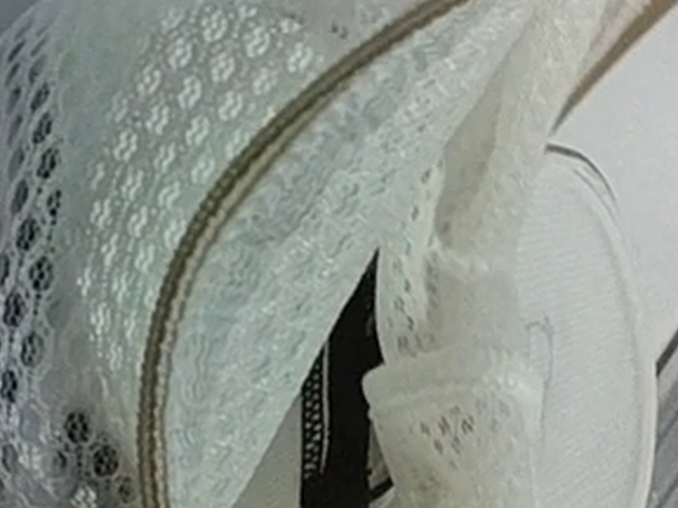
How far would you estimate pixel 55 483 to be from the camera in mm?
80

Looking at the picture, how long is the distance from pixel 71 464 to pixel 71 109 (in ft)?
0.136

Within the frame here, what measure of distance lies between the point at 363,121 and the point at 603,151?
24.7cm

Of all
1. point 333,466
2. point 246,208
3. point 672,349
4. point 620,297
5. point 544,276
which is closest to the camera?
point 246,208

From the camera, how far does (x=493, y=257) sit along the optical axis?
20.5 centimetres

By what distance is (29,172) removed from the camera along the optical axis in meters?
0.089

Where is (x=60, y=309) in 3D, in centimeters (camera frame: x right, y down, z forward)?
(-2.9, 0.6, 8.1)

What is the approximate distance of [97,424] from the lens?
0.259ft

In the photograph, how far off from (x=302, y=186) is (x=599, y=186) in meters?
0.243

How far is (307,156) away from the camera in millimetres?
80

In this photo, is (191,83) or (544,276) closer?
(191,83)

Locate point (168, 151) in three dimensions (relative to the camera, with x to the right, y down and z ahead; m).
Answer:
(-0.018, -0.011, 0.084)

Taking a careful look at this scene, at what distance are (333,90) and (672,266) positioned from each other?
0.993 ft

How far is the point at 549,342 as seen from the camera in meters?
0.270

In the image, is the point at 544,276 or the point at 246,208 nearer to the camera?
the point at 246,208

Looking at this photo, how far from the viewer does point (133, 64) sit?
0.089 metres

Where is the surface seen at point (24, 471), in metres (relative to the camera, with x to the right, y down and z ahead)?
(-0.033, 0.024, 0.080)

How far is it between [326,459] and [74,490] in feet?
0.381

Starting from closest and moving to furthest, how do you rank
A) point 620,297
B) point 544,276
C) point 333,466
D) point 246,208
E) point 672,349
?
point 246,208 < point 333,466 < point 544,276 < point 620,297 < point 672,349

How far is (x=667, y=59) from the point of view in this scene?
0.344m

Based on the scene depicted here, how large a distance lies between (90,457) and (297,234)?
0.105 feet

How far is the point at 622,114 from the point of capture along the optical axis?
0.317 m

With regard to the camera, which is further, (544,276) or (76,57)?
(544,276)
